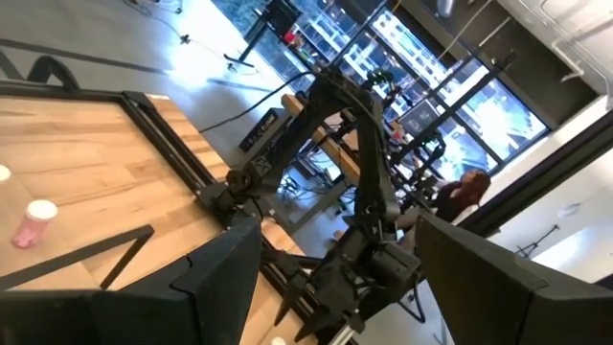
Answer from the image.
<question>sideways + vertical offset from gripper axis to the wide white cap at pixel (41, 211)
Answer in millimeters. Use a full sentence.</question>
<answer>Aligning the claw with the wide white cap at pixel (41, 211) in the gripper's frame takes 314 mm to the left and 101 mm down.</answer>
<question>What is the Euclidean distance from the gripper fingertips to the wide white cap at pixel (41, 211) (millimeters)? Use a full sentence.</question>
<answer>The straight-line distance between the gripper tips and the wide white cap at pixel (41, 211) is 394 mm.</answer>
